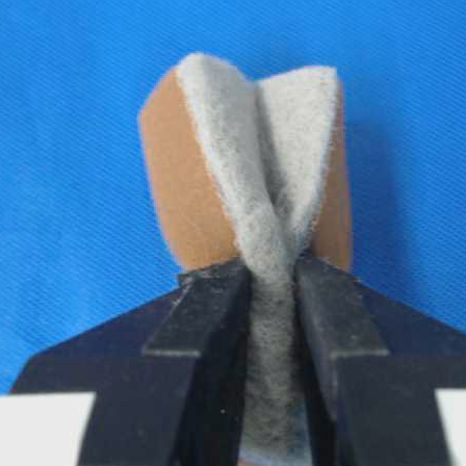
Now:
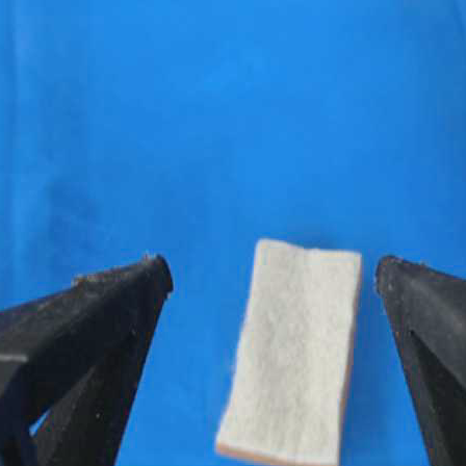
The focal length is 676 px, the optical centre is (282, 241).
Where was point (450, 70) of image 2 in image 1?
out of view
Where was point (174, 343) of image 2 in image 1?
[24, 270]
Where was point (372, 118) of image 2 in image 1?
out of view
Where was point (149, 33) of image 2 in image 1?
out of view
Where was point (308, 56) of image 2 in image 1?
out of view
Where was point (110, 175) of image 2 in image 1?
out of view
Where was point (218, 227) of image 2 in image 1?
[95, 54]
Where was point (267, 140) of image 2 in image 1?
out of view
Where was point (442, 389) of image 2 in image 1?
on the gripper
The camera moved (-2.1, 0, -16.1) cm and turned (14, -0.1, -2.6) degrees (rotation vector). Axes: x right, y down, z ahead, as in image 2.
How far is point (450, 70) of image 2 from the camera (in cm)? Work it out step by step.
Match in image 1: out of view, so can't triangulate
Depth ≈ 42.6 cm
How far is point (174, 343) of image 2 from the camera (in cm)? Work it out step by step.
Match in image 1: (24, 270)
Lens distortion: small
With the camera's turn undone = (24, 270) rotated by (-14, 0.1, 2.6) degrees = (10, 428)
Shift in x = 10 - 174 = -164 px
Pixels from centre = 10 - 282 = -272 px
Depth = (focal length · move right - pixels from centre · move ahead) / shift = (676 · (-2.1) - (-272) · (-16.1)) / (-164) = (-1419.6 - 4379.2) / (-164) = -5798.8 / (-164) = 35.4 cm
